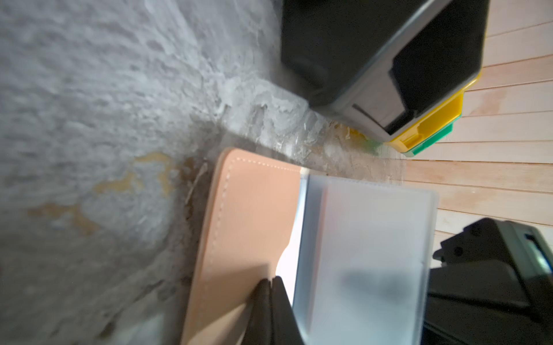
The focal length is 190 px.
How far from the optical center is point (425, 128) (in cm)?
23.1

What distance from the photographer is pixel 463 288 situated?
3.75 inches

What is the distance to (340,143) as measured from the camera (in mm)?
165

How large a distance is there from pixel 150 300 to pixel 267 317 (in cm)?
3.9

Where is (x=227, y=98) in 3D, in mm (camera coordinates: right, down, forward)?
(-17, -28, 74)

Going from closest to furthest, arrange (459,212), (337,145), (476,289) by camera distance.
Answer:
(476,289) → (337,145) → (459,212)

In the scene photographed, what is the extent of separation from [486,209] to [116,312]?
801mm

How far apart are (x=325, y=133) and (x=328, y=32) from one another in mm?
69

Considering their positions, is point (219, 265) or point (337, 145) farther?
point (337, 145)

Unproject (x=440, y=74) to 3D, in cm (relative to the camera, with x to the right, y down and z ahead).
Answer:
(11.7, -6.7, 13.3)

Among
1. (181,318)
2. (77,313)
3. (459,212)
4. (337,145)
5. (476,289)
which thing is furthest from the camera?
(459,212)

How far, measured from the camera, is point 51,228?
43 millimetres

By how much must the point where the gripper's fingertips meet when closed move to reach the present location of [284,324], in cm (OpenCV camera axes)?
(0.6, -0.5, -2.9)

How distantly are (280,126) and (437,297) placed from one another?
114 millimetres

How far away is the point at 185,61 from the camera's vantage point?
0.061 meters

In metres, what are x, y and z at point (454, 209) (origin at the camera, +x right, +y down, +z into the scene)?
(0.547, 0.087, 0.575)

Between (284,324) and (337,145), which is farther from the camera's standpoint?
(337,145)

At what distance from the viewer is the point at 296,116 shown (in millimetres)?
111

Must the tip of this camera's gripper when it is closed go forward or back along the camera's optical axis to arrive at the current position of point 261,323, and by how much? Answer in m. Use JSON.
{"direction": "back", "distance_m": 0.028}

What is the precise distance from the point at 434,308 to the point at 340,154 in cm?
10.9

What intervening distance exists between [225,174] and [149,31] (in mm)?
43

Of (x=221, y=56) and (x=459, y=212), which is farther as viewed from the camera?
(x=459, y=212)

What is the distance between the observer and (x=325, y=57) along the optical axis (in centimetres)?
8.0

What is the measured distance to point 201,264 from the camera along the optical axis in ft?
0.210

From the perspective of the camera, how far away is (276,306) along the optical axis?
2.90 inches

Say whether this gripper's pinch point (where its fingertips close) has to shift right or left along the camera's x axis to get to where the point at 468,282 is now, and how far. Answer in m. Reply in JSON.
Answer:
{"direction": "right", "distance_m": 0.100}

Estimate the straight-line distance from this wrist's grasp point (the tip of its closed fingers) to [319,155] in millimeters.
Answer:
86
